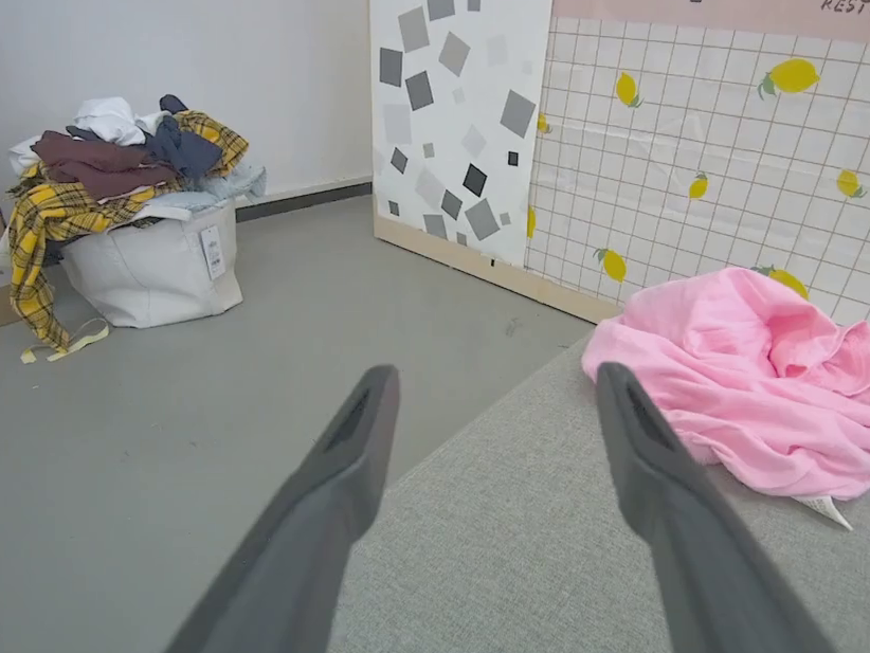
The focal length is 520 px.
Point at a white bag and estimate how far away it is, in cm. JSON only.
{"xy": [151, 274], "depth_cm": 111.4}
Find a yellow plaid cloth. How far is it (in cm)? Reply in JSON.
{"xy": [57, 213], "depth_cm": 95.0}
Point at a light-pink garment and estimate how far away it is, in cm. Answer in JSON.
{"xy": [777, 387], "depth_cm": 32.5}
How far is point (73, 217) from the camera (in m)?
0.968
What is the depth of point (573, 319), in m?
1.280
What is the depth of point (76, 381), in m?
1.020
